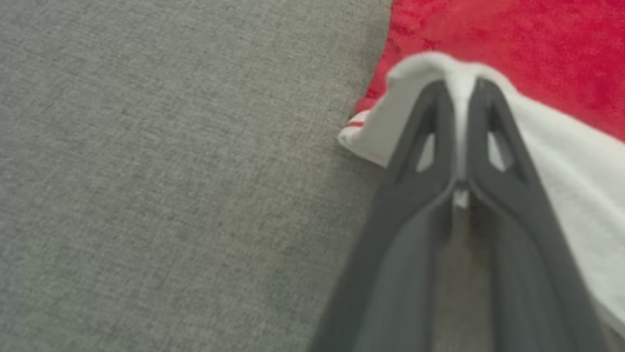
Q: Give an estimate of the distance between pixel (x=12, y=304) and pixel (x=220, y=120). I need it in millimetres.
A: Just about 72 millimeters.
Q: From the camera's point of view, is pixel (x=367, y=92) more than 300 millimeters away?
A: nope
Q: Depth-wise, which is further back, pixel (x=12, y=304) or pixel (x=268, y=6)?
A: My answer is pixel (x=268, y=6).
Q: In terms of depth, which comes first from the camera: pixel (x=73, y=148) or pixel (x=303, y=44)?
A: Pixel (x=73, y=148) is nearer.
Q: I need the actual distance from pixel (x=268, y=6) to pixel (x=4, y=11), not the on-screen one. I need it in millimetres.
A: Best guess: 86 millimeters.
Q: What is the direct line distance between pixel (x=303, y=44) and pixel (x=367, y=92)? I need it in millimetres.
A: It's about 34 millimeters.
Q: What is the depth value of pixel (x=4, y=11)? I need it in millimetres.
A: Estimated at 201 millimeters.
